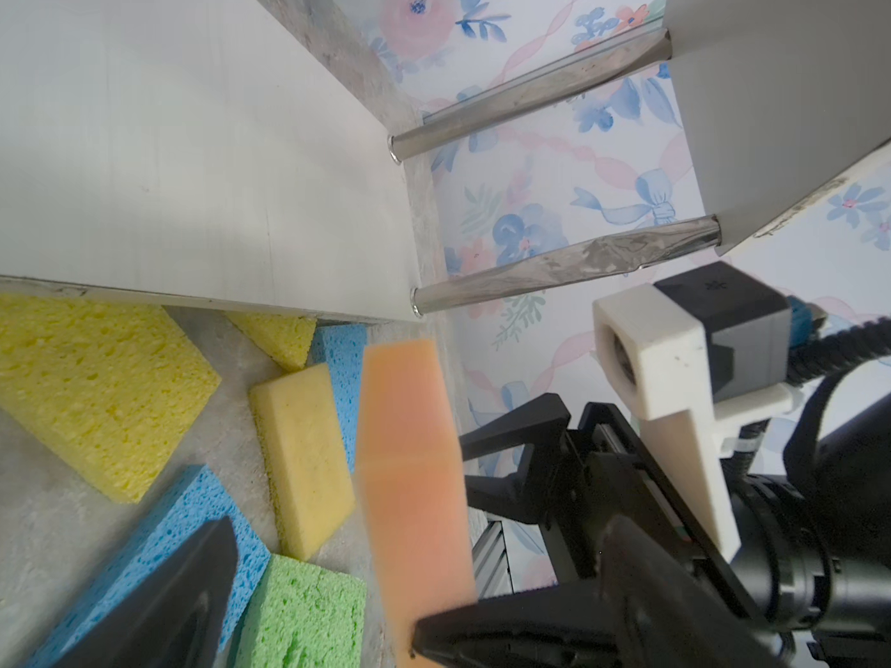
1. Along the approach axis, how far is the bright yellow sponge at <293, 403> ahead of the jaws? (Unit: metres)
Approximately 0.179 m.
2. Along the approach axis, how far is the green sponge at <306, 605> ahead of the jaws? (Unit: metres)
Approximately 0.103 m.
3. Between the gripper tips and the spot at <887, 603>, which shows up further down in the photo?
The spot at <887, 603>.
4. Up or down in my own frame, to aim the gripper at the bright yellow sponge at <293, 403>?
Down.
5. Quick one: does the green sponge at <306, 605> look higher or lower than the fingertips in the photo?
Lower.
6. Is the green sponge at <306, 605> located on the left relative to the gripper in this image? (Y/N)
Y.
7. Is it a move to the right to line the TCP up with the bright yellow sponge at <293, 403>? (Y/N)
N.
